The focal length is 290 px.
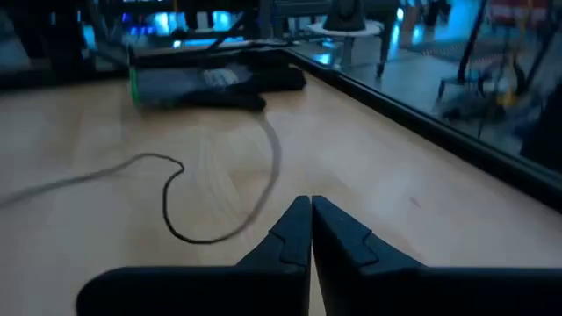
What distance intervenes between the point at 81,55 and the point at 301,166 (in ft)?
1.35

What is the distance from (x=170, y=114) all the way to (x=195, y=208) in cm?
18.0

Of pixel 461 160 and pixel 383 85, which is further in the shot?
pixel 383 85

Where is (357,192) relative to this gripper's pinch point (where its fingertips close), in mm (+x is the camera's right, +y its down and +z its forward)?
(52, 10, 131)

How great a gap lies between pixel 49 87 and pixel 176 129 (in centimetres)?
26.3

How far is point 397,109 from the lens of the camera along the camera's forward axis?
34.9 cm

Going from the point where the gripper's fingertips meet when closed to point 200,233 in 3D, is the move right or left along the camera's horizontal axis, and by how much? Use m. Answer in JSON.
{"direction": "left", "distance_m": 0.070}

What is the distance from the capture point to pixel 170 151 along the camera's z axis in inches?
11.44

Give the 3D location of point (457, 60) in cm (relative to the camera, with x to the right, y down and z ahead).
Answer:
(192.5, -109.7, 313.9)

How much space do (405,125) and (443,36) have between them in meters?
4.07

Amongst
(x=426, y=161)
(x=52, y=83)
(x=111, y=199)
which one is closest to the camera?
(x=111, y=199)

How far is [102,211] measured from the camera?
0.720ft

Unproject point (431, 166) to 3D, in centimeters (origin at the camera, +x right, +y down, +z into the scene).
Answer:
(14.3, 0.7, 27.4)

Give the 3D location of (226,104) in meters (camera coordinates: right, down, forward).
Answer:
(-0.074, -0.072, 0.374)

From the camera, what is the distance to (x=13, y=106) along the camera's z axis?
37.3 centimetres

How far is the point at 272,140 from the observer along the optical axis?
312 millimetres

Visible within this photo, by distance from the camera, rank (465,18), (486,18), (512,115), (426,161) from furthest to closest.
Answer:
(465,18)
(486,18)
(512,115)
(426,161)

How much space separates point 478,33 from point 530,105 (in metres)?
0.81

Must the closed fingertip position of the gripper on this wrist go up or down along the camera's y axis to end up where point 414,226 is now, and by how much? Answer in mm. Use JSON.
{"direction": "down", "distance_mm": 31}

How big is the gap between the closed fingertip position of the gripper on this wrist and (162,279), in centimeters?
7.9

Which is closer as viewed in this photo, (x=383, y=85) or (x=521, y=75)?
(x=521, y=75)

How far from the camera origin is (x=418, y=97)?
91.19 inches

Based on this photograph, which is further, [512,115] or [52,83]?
[512,115]

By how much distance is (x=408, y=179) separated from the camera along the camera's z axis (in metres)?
0.26

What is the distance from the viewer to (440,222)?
0.21 m

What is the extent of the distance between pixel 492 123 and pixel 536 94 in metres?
0.42

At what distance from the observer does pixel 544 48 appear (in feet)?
6.57
